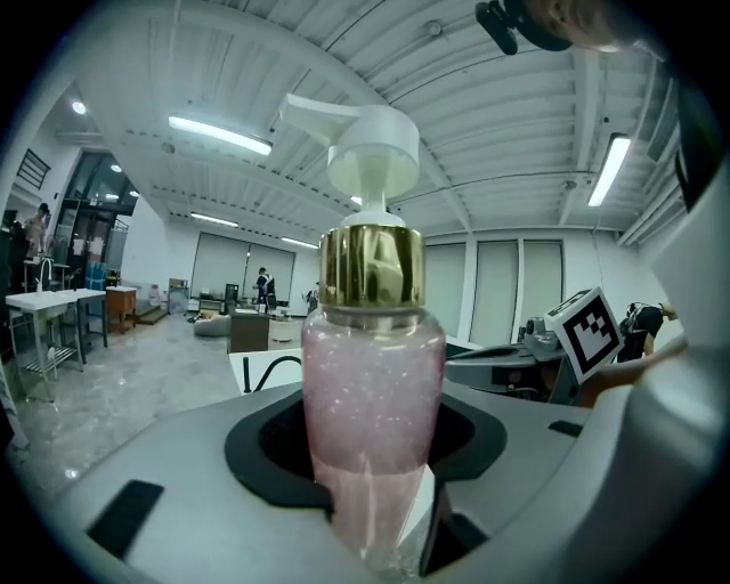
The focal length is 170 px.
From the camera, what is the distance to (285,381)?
0.94 metres

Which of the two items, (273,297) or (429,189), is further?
(273,297)

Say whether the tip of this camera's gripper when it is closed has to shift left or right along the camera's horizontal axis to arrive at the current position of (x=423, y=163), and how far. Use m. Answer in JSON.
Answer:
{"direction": "right", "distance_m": 0.669}

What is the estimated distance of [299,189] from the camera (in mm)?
2523

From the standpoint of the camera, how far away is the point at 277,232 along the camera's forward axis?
467.7cm

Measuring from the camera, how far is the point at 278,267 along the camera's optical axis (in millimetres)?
5302

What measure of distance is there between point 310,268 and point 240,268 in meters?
2.20

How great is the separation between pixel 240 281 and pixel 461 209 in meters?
5.88

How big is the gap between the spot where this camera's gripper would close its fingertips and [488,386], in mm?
144

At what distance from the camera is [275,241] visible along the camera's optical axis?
5028 mm

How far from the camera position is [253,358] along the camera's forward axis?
1.17m

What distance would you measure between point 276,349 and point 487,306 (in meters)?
4.10

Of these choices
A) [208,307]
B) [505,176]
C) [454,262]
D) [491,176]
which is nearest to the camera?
[505,176]

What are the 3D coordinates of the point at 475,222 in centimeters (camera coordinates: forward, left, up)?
(287.6, -217.4, 135.9)

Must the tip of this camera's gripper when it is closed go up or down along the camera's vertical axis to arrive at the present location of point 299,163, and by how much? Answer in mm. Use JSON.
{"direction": "up", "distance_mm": 1877}

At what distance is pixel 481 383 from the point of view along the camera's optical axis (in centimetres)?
15.7

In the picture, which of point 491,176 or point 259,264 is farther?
point 259,264

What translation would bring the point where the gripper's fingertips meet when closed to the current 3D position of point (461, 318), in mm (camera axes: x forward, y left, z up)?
(2980, -1913, -465)

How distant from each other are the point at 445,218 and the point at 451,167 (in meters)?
1.42

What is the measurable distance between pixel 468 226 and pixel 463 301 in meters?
1.46

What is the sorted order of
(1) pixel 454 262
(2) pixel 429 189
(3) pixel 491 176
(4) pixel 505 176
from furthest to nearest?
(1) pixel 454 262, (2) pixel 429 189, (3) pixel 491 176, (4) pixel 505 176

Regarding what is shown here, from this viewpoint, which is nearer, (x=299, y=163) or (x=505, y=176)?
(x=505, y=176)

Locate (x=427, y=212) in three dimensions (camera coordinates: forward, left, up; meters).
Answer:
(3.011, -1.219, 1.533)

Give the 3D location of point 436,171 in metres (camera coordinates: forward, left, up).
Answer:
(1.740, -0.881, 1.468)

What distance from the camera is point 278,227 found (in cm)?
434.2

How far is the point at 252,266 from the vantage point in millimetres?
4719

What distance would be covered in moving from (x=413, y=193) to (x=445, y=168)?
29.11 inches
